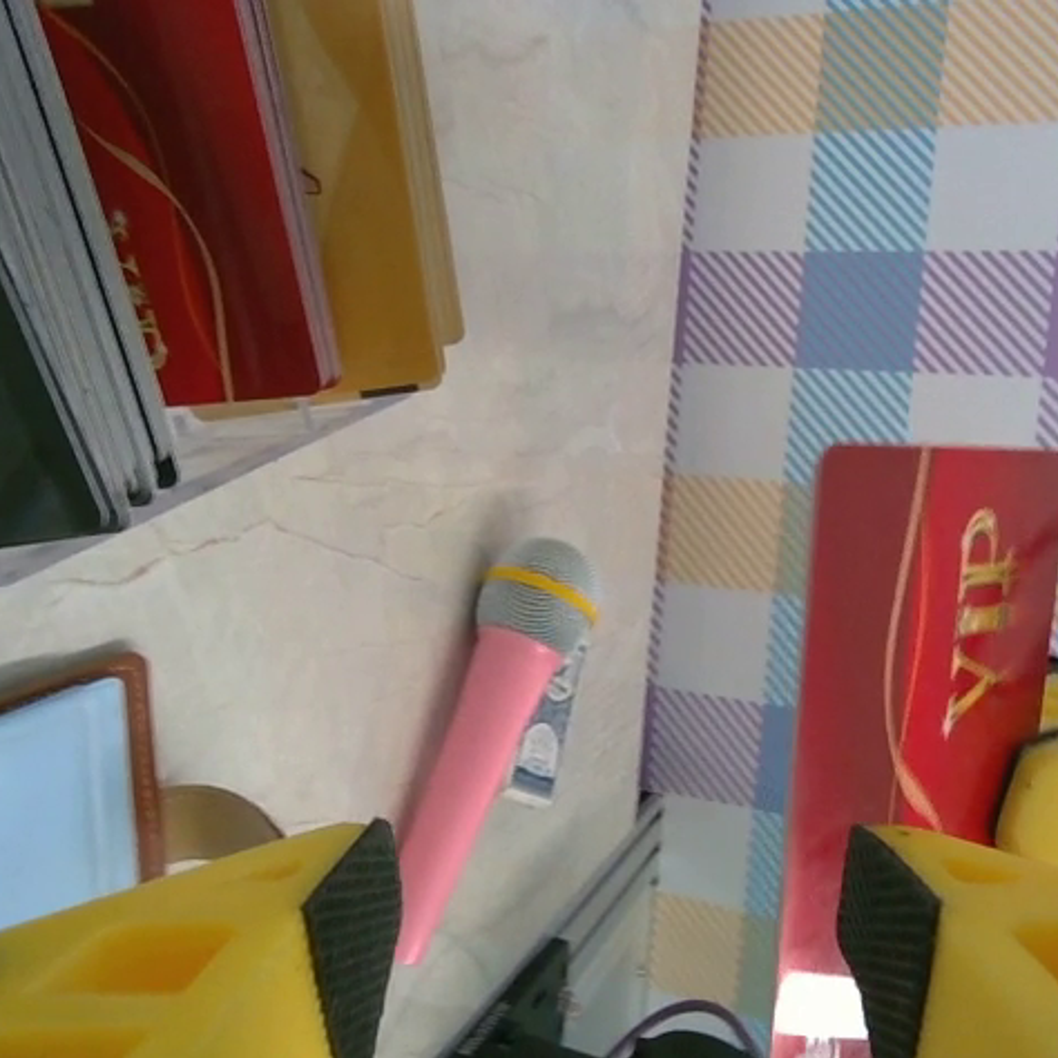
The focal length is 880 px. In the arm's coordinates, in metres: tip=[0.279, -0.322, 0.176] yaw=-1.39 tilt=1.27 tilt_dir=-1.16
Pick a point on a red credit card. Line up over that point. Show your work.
Red credit card: pixel (918, 715)
Going straight down, the gripper lands: left of the picture
Error right in the picture: about 0.027 m
Error up in the picture: about 0.009 m
Picture right, in the arm's axes = (cos(yaw), sin(yaw)) = (cos(-1.39), sin(-1.39)) = (0.180, -0.984)
Picture up, in the arm's axes = (-sin(yaw), cos(yaw)) = (0.984, 0.180)
Move = error right * picture right + error up * picture up = 0.027 * (0.180, -0.984) + 0.009 * (0.984, 0.180) = (0.014, -0.025) m
New position = tip + move = (0.279, -0.322) + (0.014, -0.025) = (0.293, -0.347) m
Distance to move = sqrt(0.014^2 + (-0.025)^2) = 0.029 m
Lined up to begin with (within 0.02 m)? 0.029 >= 0.02, so no
